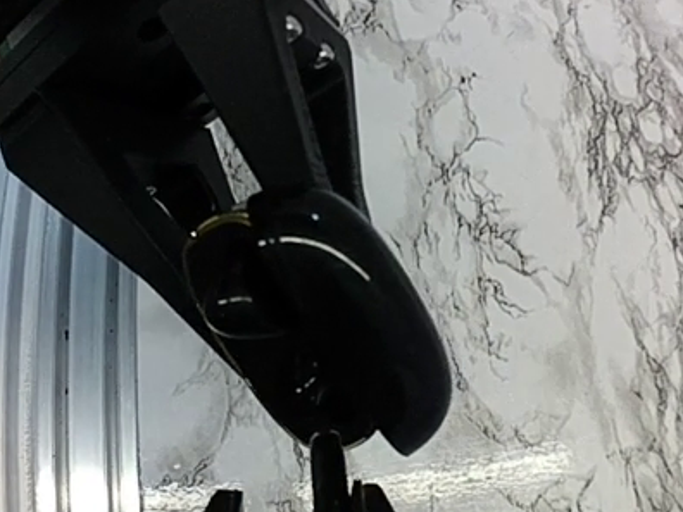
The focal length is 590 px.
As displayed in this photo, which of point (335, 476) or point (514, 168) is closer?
point (335, 476)

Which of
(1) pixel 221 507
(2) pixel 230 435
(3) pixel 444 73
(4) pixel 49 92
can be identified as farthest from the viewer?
(3) pixel 444 73

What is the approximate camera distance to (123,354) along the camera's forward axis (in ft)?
1.00

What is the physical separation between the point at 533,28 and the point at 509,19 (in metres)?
0.02

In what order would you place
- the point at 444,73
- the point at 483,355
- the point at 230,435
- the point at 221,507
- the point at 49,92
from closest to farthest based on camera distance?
1. the point at 221,507
2. the point at 49,92
3. the point at 230,435
4. the point at 483,355
5. the point at 444,73

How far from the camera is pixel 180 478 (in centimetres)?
28.7

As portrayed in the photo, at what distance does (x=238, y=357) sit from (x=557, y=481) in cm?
26.8

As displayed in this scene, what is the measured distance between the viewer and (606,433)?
1.059ft

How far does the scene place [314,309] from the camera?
3.80 inches

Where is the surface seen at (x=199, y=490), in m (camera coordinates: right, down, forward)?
(-0.072, 0.122, 0.287)

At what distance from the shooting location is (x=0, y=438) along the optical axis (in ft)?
0.92

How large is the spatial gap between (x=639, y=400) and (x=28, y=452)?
0.36 meters

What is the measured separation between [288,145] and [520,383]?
0.27 m

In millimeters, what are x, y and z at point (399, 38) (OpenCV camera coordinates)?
(42, -152, 400)

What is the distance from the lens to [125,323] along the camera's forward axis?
1.023 feet

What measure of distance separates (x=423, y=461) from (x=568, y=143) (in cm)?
23.2

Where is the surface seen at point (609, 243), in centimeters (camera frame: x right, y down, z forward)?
(17.6, -0.6, 36.5)

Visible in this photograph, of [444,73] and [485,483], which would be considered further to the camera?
[444,73]

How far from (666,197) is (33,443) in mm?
436

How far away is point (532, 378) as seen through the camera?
32.9 centimetres

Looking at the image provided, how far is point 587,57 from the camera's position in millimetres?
418

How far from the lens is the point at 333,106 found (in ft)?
0.47
